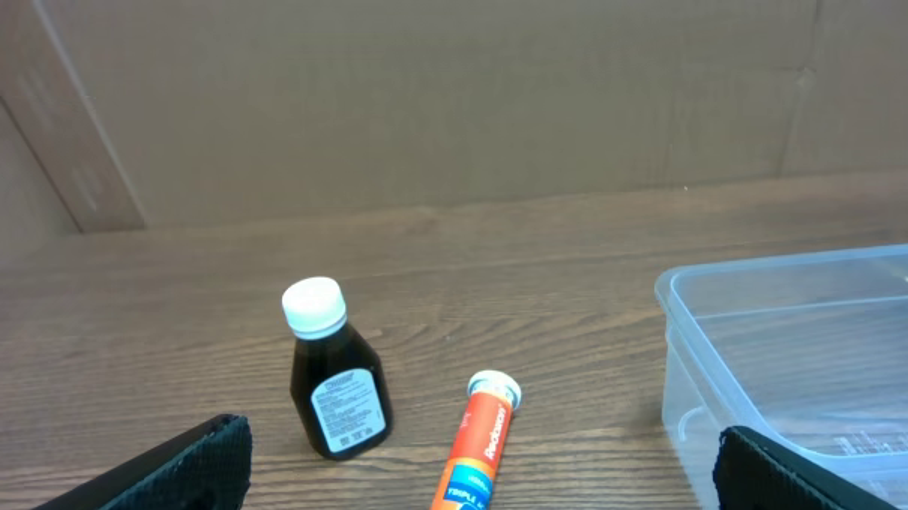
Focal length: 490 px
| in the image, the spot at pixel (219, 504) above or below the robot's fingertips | below |
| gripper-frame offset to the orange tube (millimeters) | 7 left, 130 down, 97 forward |
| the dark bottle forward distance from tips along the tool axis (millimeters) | 141 |
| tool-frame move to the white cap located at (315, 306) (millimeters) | 85 left, 55 down, 147 forward |
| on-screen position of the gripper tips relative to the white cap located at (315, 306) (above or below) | below |
